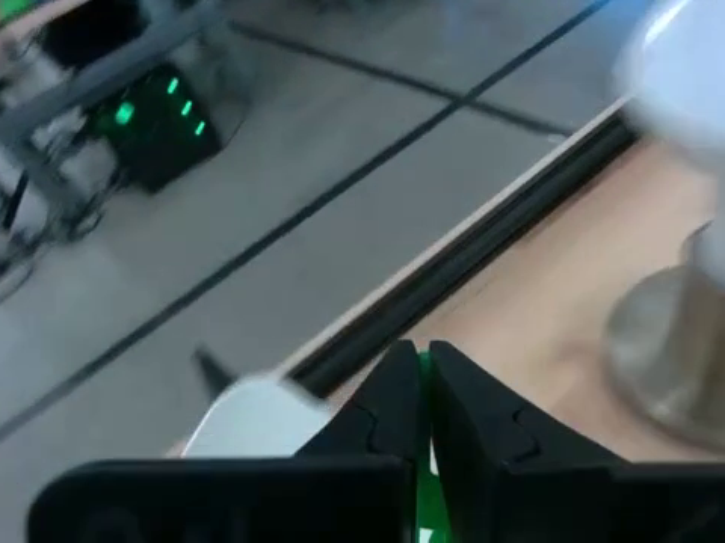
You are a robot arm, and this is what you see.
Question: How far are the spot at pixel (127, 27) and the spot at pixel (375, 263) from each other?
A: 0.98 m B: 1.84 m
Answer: B

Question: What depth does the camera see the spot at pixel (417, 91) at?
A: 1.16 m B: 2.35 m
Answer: B

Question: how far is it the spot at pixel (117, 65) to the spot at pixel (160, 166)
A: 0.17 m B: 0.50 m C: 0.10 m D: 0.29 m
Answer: B

